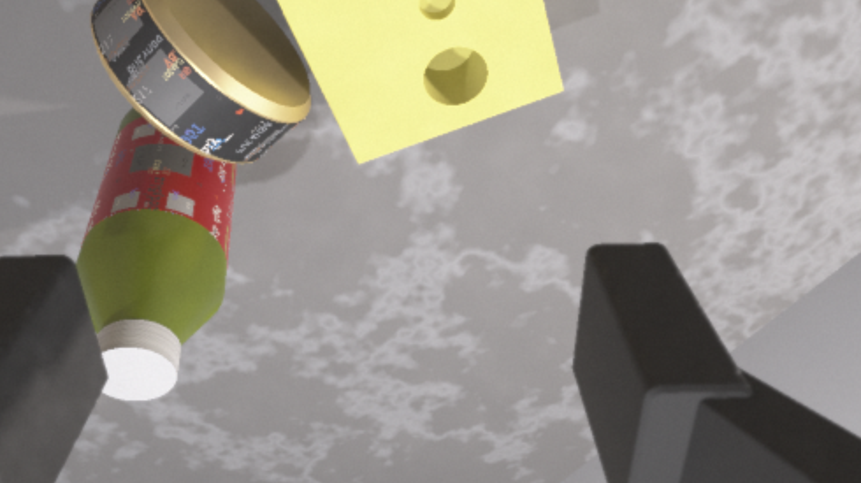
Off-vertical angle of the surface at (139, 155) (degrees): 0°
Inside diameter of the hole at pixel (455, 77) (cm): 2.7 centimeters
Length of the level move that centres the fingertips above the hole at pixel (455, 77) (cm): 9.4 centimeters
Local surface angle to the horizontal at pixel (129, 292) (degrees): 61°
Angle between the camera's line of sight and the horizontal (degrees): 47°
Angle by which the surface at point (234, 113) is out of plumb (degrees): 77°
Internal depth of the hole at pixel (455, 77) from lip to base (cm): 3.0 centimeters
